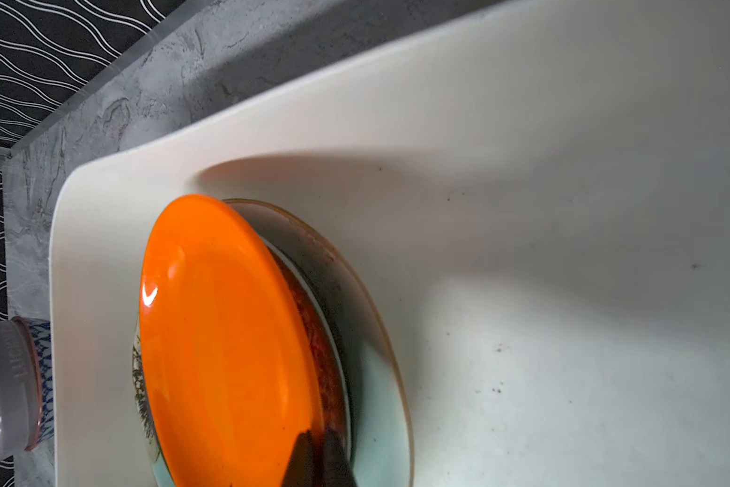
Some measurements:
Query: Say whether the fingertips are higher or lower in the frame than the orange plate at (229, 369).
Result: Lower
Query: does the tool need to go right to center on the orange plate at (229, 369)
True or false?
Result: False
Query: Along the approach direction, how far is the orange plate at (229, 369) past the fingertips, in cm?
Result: 5.1
